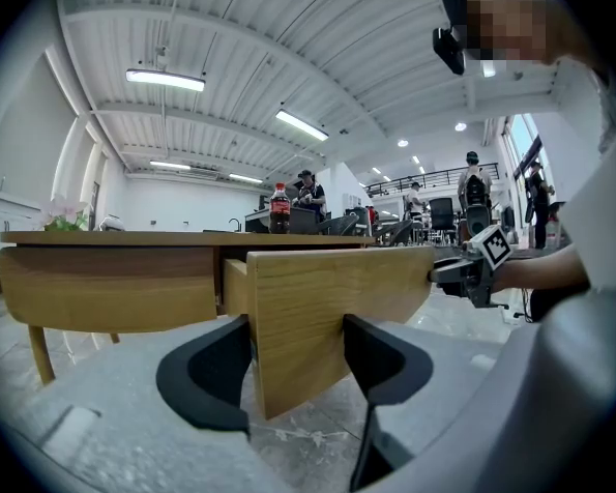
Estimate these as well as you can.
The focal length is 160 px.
[request] how much deeper in the frame is point (346, 116) than point (321, 231)
Report lengths in m. Reply in plain English.
[reply] 0.79 meters, approximately.
[request] Point (301, 119) to point (195, 179), how far? Report lengths in m. Reply in plain English.
[reply] It comes to 4.01 meters.
[request] Please compute the straight-line distance between point (321, 231) and point (329, 189). Report lengths in m. Reply in plain English.
[reply] 3.46 meters
[request] nearer the camera? point (284, 177) or point (294, 224)
Reply in plain English.
[reply] That's point (294, 224).
[request] Please report the distance between the lens and point (329, 189). Report lengths in m. Reply in plain English.
[reply] I'd estimate 4.75 meters.
[request] Find which of point (195, 179) and point (301, 119) lies farther from the camera. Reply in plain English.
[reply] Point (195, 179) is farther.
[request] what's the real distance point (346, 116) to point (294, 224)
Report lengths in m. Reply in plain English.
[reply] Best guess: 2.78 meters.
